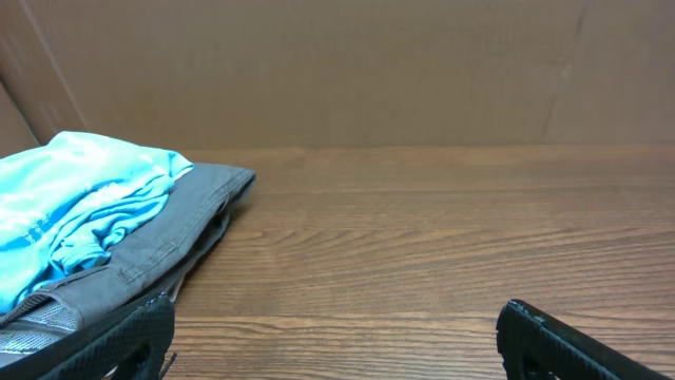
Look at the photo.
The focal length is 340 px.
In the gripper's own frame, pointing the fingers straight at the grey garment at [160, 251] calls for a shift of 14.9 centimeters left and 9.9 centimeters down.
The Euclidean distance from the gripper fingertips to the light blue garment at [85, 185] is 31.6 centimeters.
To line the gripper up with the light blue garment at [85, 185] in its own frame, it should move 23.1 centimeters left and 5.9 centimeters down.
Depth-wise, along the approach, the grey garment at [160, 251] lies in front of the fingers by 16.3 centimeters.
